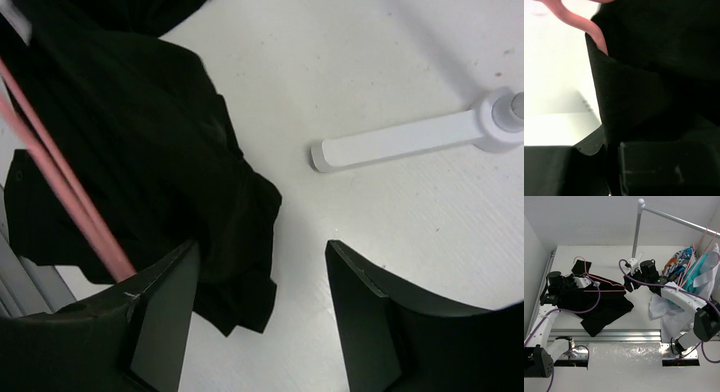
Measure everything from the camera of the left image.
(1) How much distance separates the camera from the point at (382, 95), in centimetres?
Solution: 33.4 centimetres
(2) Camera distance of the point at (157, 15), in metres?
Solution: 0.367 metres
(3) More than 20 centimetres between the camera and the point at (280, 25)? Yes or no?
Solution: Yes
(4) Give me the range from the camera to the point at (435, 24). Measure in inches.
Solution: 13.3 inches
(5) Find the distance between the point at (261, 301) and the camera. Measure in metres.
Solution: 0.301 metres
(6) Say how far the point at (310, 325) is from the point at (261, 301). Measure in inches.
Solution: 2.2 inches
